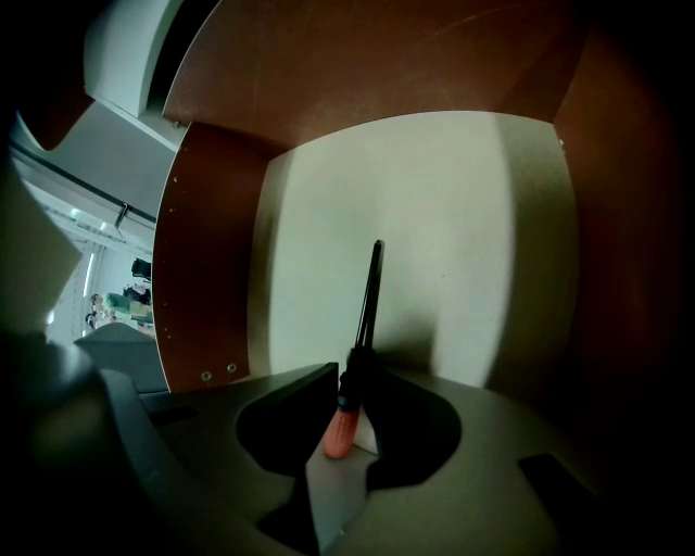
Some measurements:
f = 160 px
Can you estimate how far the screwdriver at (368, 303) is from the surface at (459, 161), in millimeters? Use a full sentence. In the real scene, the surface at (459, 161) and the screwdriver at (368, 303) are separated by 99 millimeters, point to point.
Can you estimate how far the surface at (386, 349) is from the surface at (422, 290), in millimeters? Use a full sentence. In the real scene, the surface at (422, 290) and the surface at (386, 349) are separated by 45 millimeters, point to point.
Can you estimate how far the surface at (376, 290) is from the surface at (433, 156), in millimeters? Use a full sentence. In the real scene, the surface at (433, 156) and the surface at (376, 290) are separated by 87 millimeters, point to point.
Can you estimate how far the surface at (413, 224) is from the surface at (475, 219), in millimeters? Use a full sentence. In the real scene, the surface at (475, 219) and the surface at (413, 224) are separated by 32 millimeters, point to point.
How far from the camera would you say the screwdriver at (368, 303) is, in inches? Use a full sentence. The screwdriver at (368, 303) lies at roughly 4.0 inches from the camera.
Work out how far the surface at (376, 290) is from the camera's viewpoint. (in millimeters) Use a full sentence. Seen from the camera, the surface at (376, 290) lies at a depth of 102 millimeters.
